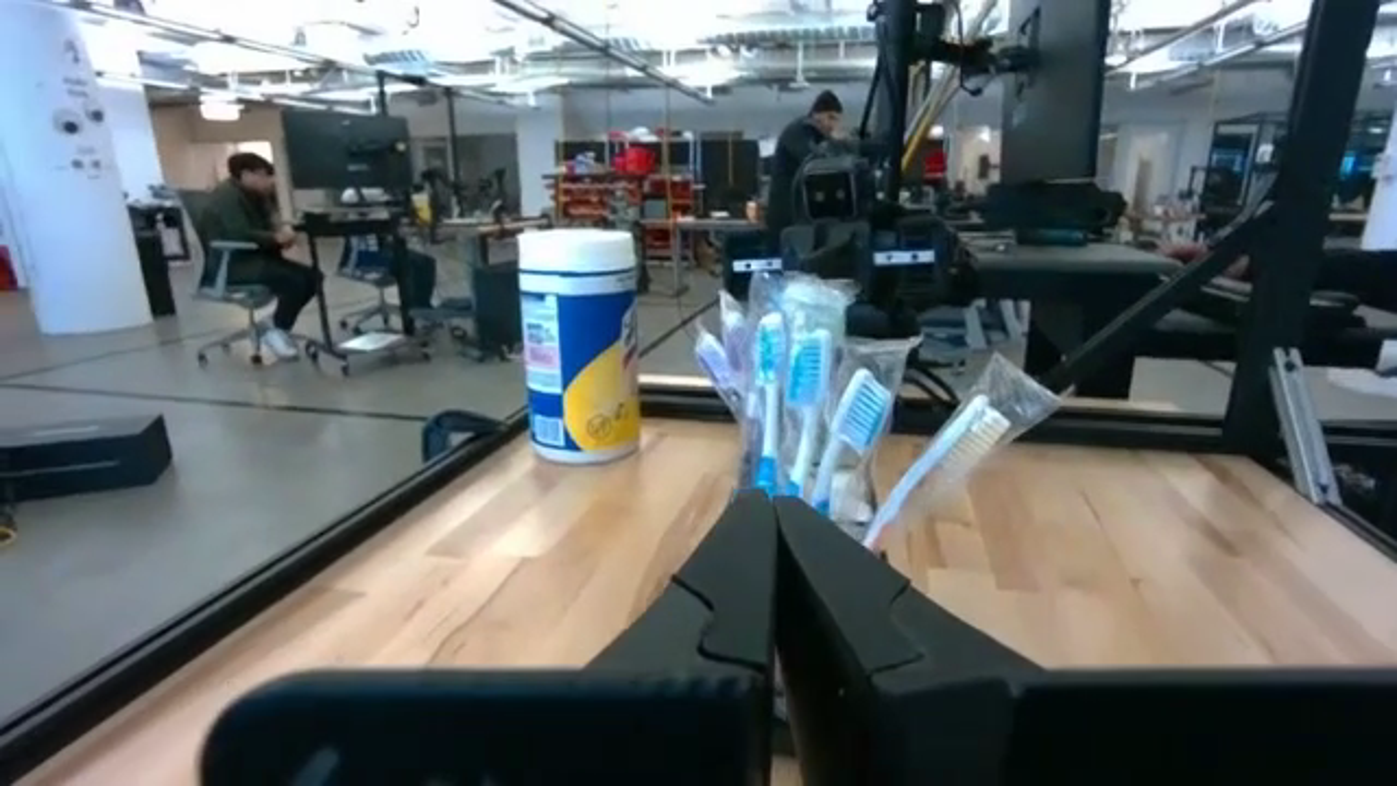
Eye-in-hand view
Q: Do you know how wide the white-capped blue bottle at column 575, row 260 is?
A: 9.4 cm
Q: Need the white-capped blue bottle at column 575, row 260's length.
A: 19.3 cm
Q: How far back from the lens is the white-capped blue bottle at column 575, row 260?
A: 57.0 cm
